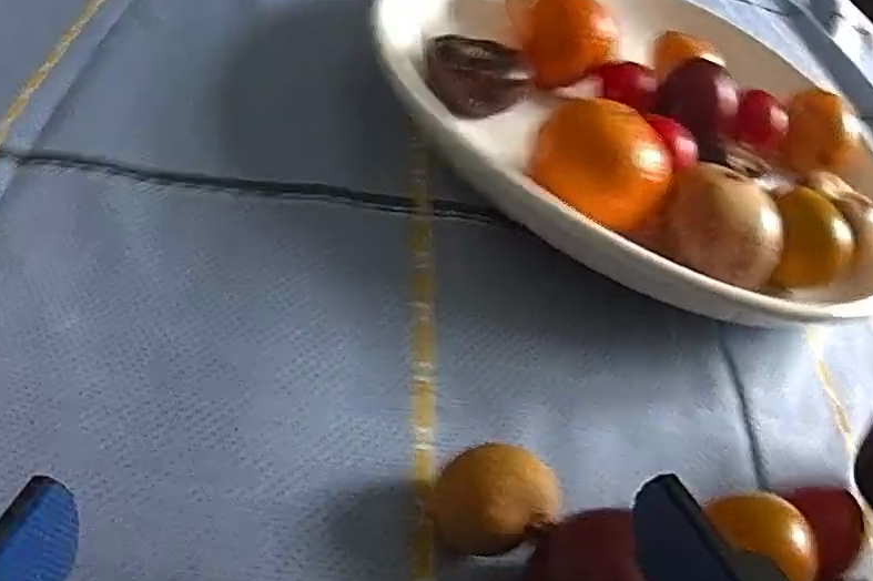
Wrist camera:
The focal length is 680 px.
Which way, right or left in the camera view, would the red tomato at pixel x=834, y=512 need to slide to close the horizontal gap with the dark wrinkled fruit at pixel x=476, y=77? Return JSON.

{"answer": "left"}

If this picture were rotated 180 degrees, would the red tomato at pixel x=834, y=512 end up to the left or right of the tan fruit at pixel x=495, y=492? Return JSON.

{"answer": "left"}

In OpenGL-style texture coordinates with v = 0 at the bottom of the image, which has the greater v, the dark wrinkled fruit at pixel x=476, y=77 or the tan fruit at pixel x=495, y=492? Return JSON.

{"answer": "the dark wrinkled fruit"}

